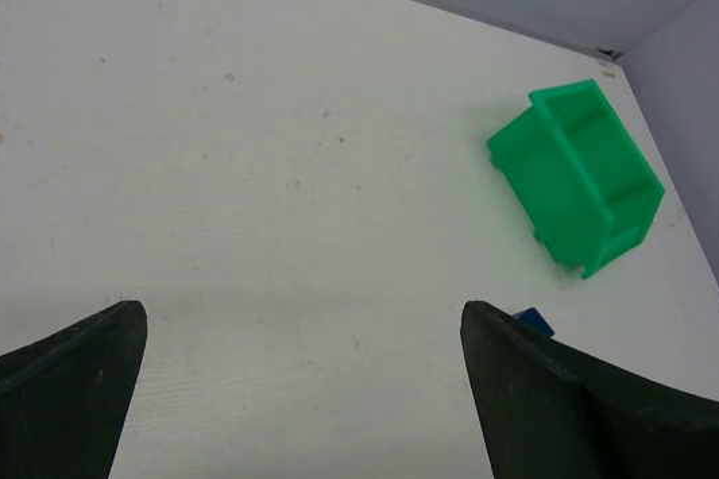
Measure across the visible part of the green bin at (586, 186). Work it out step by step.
Actual size ~ 13.5 cm
Edge pixels: (525, 207), (630, 139)
Apparent size = sqrt((630 - 525)**2 + (207 - 139)**2) = 125 px
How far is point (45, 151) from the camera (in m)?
0.343
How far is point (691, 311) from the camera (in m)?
0.628
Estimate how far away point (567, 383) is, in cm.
8.6
